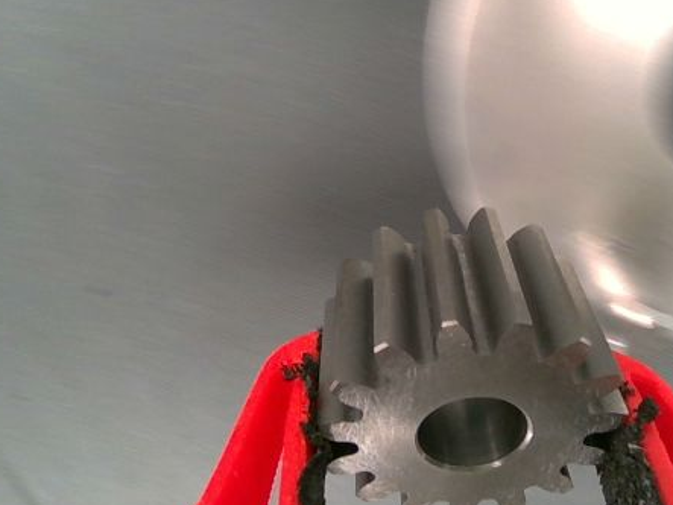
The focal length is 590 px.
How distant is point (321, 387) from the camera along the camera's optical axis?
3.16 inches

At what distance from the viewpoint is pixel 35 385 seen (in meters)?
0.172

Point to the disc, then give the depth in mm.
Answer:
(573, 119), 112 mm

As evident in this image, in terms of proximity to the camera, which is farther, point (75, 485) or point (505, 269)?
point (75, 485)

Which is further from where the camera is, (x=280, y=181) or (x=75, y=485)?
(x=75, y=485)

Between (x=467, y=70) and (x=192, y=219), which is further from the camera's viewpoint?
(x=192, y=219)

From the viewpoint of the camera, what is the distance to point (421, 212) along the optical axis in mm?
131

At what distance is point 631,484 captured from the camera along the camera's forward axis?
0.072m

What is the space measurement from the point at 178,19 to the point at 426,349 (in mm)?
80

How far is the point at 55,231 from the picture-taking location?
0.143m

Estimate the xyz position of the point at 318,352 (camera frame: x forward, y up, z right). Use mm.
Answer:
(83, -14, -2)

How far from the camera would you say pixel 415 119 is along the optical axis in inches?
4.66

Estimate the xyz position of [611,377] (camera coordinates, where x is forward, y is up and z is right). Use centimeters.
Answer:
(6.9, -1.5, 3.3)

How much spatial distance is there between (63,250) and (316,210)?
6.1 cm

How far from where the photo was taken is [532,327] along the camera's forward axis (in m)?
0.066

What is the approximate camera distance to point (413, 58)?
112mm

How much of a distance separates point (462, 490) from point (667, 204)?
0.263ft

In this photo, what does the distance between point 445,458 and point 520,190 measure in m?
0.063
